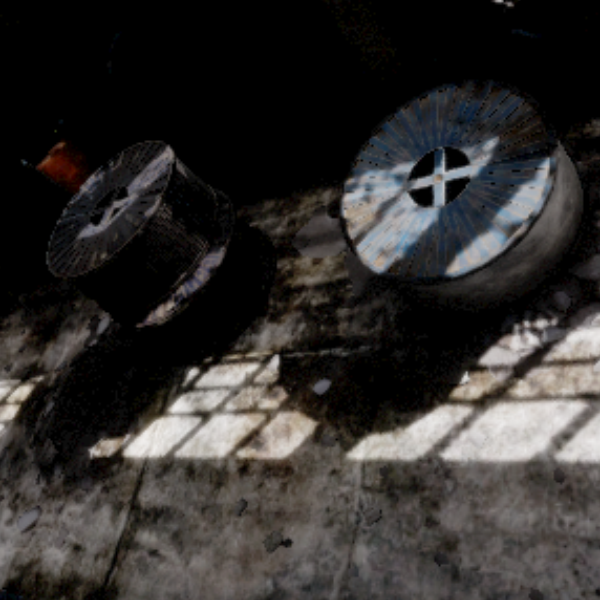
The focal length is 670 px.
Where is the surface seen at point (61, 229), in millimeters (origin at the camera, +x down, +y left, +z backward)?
(-934, 3096, -8437)

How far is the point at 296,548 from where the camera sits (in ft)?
20.5

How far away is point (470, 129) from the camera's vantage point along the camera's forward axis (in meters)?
6.14

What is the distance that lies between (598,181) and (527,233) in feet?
4.89

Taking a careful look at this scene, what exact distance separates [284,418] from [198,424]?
1.21 m

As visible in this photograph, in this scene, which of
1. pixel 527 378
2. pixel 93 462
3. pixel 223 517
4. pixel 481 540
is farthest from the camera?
pixel 93 462

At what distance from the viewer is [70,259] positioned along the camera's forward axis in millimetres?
7821

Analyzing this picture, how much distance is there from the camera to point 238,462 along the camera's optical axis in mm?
7156

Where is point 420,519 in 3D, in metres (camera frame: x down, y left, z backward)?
(1.73, -0.95, -5.76)

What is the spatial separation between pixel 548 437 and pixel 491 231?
1658 millimetres

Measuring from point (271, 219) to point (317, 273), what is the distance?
1.47m

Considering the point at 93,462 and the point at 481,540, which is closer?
the point at 481,540

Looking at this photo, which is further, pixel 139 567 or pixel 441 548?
pixel 139 567

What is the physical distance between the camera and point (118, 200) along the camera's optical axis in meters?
8.36

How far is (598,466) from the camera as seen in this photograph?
5.22 m

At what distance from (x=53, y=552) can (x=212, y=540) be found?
7.93ft

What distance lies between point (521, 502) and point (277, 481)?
2330 millimetres

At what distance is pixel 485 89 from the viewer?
6.18 m

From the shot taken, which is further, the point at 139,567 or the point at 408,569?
the point at 139,567

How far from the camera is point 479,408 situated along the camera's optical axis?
19.6 feet

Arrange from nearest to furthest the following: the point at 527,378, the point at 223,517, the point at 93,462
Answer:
the point at 527,378
the point at 223,517
the point at 93,462

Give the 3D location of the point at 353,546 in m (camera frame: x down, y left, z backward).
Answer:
(2.03, -0.42, -5.97)

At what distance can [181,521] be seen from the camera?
718cm
